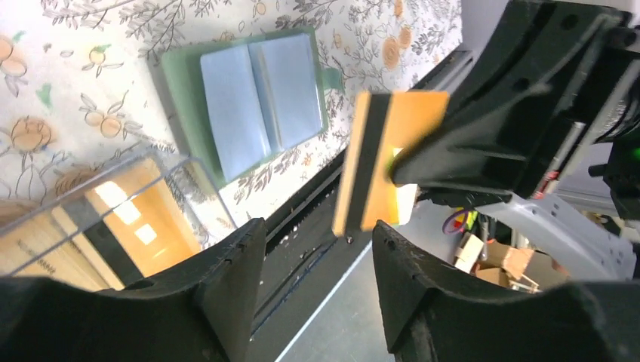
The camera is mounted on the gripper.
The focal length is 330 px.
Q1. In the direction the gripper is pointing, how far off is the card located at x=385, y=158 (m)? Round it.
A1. 0.04 m

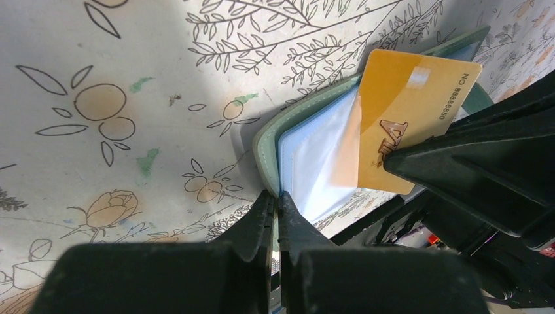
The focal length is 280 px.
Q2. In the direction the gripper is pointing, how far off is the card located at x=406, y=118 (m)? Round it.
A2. 0.03 m

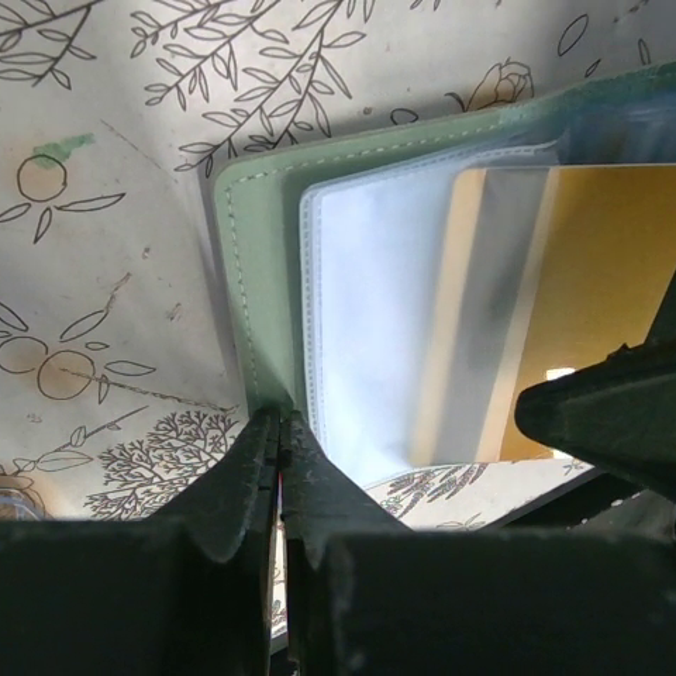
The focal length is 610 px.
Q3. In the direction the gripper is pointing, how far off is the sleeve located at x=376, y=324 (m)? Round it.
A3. 0.01 m

